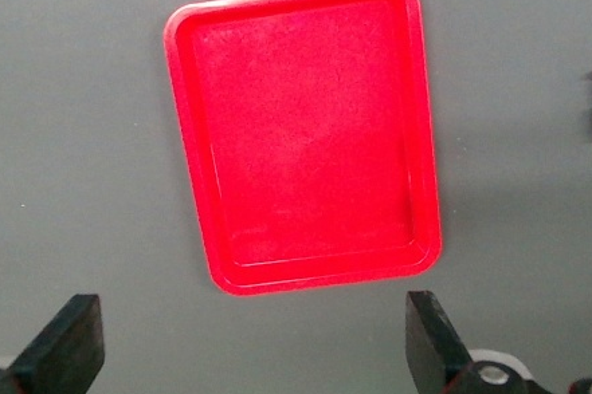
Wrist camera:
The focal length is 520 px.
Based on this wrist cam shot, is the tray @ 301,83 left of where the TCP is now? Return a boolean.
false
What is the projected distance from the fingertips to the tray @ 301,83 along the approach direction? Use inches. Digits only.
16.5
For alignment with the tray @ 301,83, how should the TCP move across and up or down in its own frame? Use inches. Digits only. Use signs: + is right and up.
(0.9, 3.0)
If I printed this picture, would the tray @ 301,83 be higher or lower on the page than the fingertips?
higher
